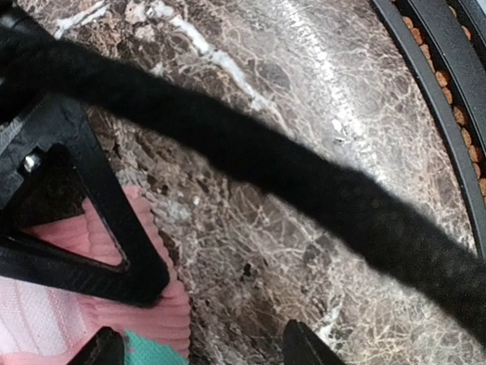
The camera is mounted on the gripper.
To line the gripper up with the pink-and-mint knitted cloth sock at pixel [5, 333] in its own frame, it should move 8 centimeters to the left and 2 centimeters down.
